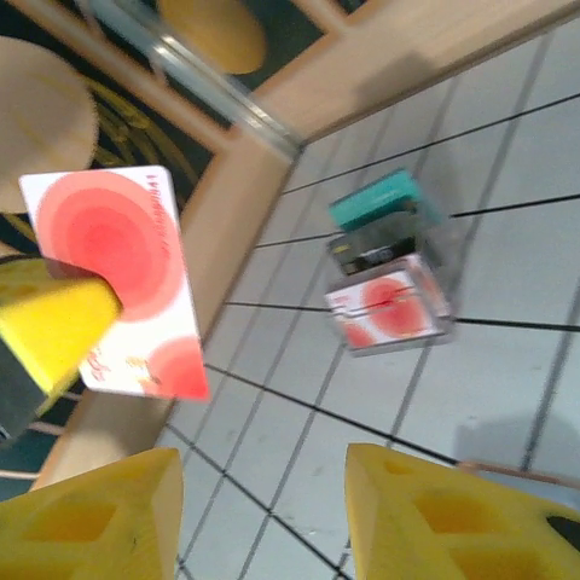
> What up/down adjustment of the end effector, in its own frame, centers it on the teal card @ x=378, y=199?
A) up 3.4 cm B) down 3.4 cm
B
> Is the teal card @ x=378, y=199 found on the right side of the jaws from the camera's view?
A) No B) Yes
B
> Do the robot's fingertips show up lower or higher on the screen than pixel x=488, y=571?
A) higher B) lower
A
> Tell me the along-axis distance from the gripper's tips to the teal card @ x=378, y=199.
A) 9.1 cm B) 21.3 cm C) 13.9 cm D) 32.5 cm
D
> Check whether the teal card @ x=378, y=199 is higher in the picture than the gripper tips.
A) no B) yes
B
